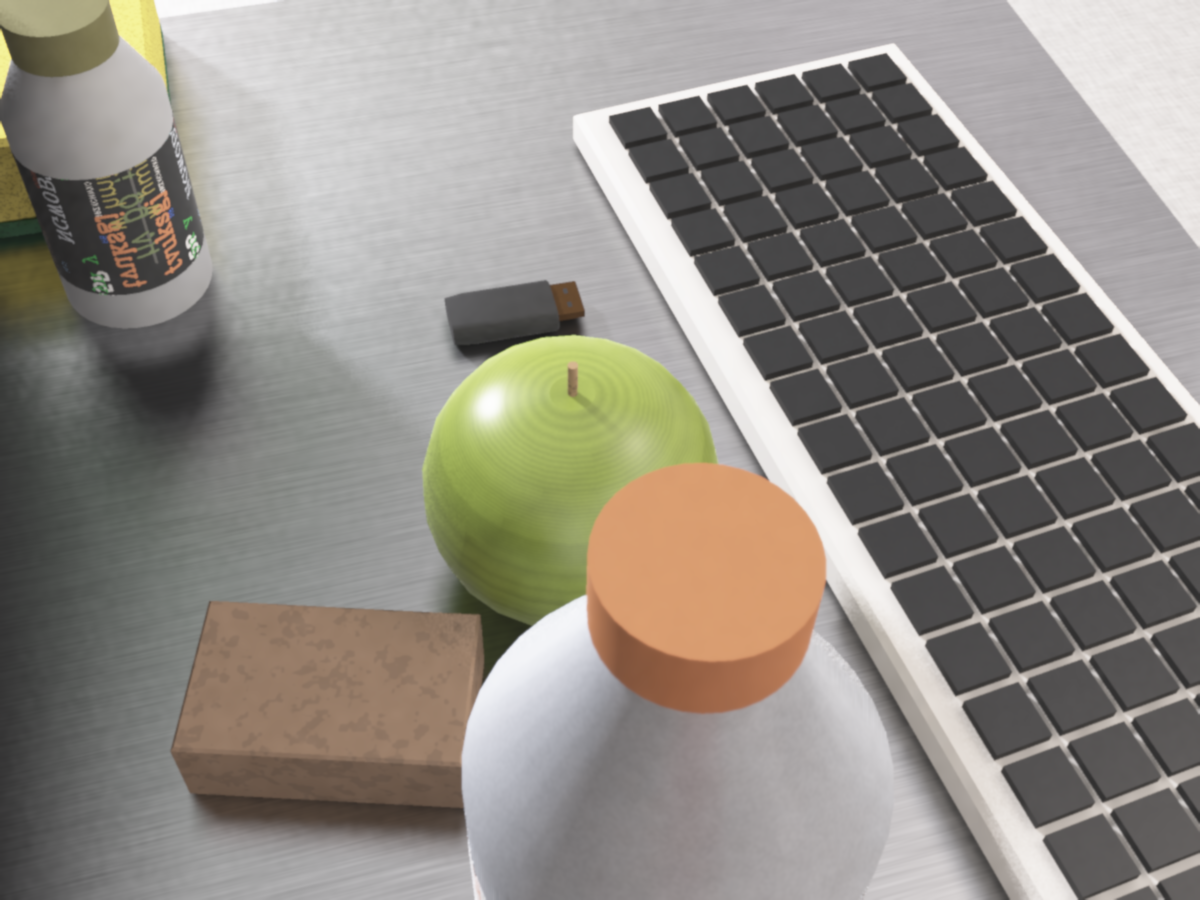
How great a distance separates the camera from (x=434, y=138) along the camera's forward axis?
0.516 metres

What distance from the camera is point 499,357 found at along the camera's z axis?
0.364 metres

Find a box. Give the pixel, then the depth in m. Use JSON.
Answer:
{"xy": [330, 704], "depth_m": 0.344}

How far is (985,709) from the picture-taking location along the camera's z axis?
1.167ft

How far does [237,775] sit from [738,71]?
1.091 ft

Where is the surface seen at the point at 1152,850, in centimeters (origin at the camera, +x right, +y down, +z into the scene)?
(13.0, 9.4, 33.3)

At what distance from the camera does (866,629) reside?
1.245ft

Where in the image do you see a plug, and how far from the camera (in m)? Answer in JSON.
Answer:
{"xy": [511, 311], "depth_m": 0.450}

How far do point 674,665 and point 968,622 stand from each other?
22.4 cm

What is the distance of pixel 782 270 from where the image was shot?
452mm

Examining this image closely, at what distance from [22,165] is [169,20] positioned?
0.562ft

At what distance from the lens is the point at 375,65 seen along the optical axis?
21.33 inches

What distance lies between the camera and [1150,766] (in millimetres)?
347

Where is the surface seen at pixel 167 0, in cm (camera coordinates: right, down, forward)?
(-57.3, -59.6, 187.6)

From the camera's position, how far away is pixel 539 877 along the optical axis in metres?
0.203

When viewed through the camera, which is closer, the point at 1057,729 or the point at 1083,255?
the point at 1057,729

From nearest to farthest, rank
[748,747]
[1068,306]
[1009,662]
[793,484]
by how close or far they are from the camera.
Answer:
[748,747] → [1009,662] → [793,484] → [1068,306]

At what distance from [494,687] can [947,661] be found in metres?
0.178

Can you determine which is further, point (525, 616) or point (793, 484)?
point (793, 484)
